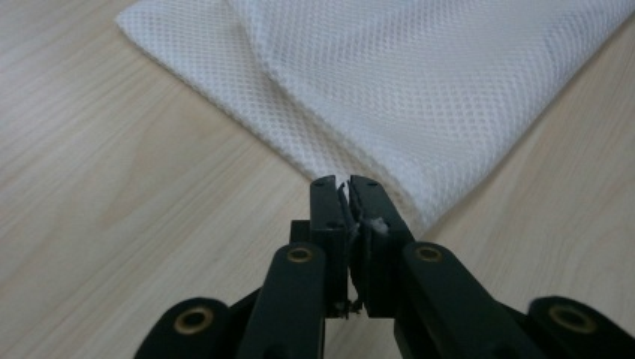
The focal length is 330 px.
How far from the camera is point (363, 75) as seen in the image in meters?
0.178

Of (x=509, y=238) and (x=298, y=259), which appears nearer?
(x=298, y=259)

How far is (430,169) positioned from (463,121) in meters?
0.039

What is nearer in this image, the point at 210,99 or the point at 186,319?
the point at 186,319

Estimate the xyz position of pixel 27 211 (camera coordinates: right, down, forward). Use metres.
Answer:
(-0.125, 0.014, 0.139)

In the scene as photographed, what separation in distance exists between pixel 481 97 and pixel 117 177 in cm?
18.3

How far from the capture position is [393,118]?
0.537ft

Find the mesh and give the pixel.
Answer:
[390, 83]

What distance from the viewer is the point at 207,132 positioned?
16.2 centimetres

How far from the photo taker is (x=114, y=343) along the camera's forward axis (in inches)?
4.62

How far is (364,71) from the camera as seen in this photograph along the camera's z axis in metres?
0.180

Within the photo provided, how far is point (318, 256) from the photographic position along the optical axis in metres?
0.071

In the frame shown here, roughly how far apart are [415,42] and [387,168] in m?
0.098

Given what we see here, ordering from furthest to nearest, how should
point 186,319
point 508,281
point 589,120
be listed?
point 589,120
point 508,281
point 186,319

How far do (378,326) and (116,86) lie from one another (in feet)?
0.578

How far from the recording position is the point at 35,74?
0.174 meters

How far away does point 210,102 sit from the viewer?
171 mm

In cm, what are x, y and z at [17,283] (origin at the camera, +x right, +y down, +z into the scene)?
(-11.7, 4.0, 12.5)
